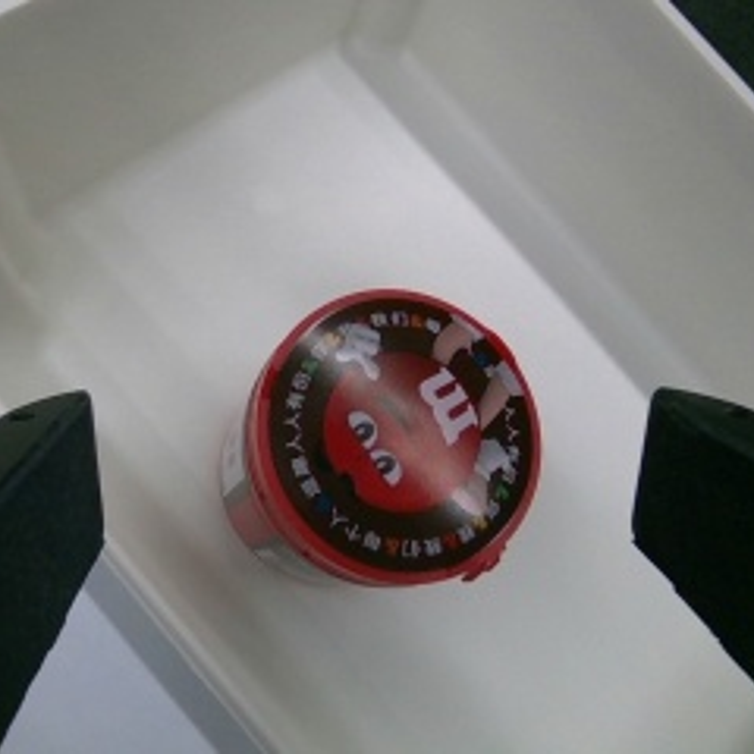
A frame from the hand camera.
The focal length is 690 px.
Verify: width of the tub > 0.03 m? Answer: yes
From where this photo was taken, how far away is the tub in meters? Answer: 0.140 m
Now find how far the white tray seen at (114,95) is from the red lid seen at (381,438). (in meters) Answer: 0.127 m
Give me the range from the camera to the white tray. (in meters) Answer: 0.194 m
